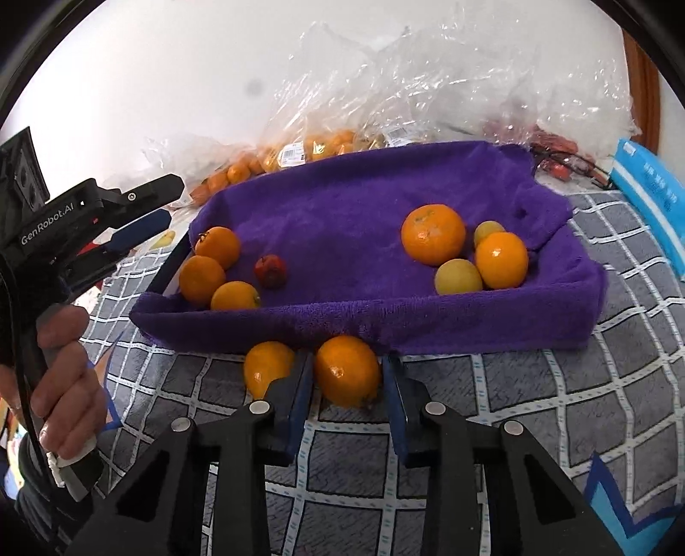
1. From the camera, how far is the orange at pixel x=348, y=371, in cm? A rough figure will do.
Around 10 cm.
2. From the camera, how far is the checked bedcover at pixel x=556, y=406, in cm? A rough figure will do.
Around 9 cm.
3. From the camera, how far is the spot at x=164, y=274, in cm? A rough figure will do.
Around 21 cm.
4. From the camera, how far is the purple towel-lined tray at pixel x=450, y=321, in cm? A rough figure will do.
Around 11 cm.
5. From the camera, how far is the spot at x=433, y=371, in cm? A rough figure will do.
Around 12 cm.
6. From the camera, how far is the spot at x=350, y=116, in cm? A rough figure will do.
Around 31 cm.
